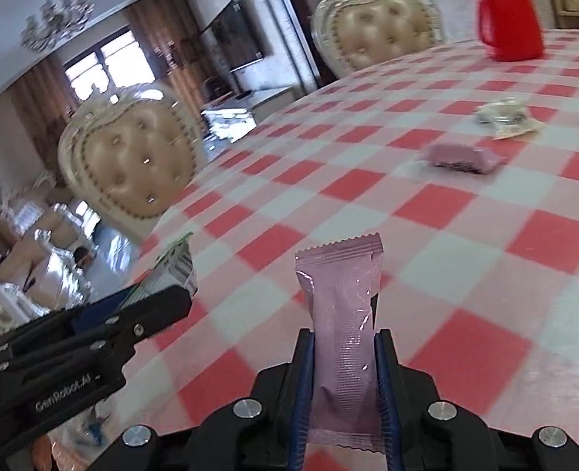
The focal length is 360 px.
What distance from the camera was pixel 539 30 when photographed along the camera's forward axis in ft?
1.726

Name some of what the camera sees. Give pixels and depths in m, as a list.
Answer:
- pink packet (344, 326): 0.125 m

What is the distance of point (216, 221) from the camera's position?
458 mm

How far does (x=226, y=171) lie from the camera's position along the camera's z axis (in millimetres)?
628

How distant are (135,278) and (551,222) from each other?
1.479 feet

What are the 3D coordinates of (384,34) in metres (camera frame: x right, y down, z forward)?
(0.350, -0.810, 1.251)

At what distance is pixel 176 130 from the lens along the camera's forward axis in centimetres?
124.7

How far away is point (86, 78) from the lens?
4344mm

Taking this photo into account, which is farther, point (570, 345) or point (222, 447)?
point (570, 345)

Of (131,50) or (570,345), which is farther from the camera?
(131,50)

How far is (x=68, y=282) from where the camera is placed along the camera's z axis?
2299 mm

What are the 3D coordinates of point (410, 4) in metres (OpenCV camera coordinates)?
(0.460, -0.969, 1.221)

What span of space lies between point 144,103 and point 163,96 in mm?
87

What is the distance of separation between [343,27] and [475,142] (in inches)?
45.35

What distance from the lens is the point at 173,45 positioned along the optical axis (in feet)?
15.315

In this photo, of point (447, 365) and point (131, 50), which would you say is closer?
point (447, 365)

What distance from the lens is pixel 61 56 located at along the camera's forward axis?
13.277 ft

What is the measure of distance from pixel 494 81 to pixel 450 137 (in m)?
0.244
